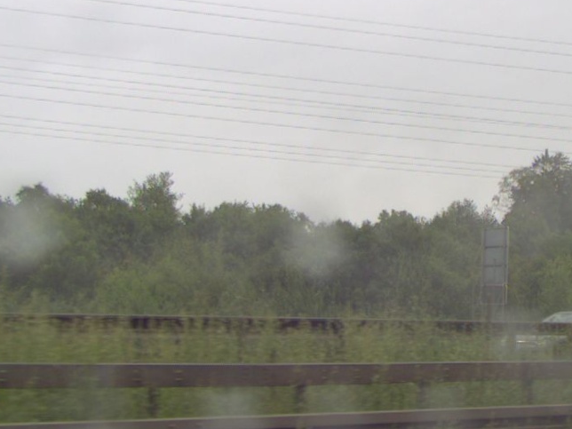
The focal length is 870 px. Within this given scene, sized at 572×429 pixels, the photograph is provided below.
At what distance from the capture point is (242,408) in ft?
25.7

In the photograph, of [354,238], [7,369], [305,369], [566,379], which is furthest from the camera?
[354,238]

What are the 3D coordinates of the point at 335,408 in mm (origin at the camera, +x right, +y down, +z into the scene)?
(420, 1584, 7333)

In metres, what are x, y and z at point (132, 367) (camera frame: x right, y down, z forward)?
(-1.19, 1.15, 6.80)

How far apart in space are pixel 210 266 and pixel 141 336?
24.7 metres

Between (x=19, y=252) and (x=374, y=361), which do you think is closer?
(x=374, y=361)

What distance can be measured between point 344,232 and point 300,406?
53.7 metres

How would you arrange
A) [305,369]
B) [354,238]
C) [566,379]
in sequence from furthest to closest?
[354,238] → [566,379] → [305,369]

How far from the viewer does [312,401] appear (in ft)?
24.4

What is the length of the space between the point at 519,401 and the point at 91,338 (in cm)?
408

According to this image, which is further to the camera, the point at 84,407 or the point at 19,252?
the point at 19,252

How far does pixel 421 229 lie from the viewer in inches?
2422

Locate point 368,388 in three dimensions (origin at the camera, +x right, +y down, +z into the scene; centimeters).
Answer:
(74, 151, 775)

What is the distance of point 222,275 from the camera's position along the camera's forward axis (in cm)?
3415

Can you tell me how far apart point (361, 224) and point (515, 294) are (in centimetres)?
1203

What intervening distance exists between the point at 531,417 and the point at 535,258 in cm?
6457

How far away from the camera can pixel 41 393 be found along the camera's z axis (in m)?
6.64

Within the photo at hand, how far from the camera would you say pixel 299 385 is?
749 cm

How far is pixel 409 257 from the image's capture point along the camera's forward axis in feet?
197

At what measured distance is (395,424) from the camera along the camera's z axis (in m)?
7.49

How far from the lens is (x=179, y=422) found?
6.68 m

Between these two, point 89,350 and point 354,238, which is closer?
point 89,350

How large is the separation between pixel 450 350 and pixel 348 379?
1888mm
